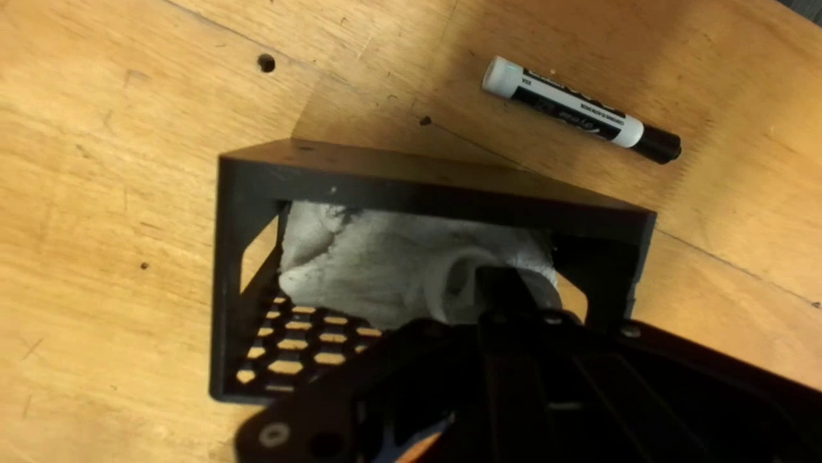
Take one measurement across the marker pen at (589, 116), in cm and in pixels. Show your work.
True size ≈ 12.0 cm
Edge pixels: (486, 70), (678, 157)
Apparent size = √((678 − 486)² + (157 − 70)²) = 211 px
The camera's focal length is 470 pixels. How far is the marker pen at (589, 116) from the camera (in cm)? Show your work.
Distance = focal length × true size / apparent size = 470 × 12.0 / 211 = 26.7 cm
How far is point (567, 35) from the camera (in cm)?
26.0
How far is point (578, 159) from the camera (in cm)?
27.8
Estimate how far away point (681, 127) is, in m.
0.279
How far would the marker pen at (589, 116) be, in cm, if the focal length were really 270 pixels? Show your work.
Distance = focal length × true size / apparent size = 270 × 12.0 / 211 = 15.4 cm
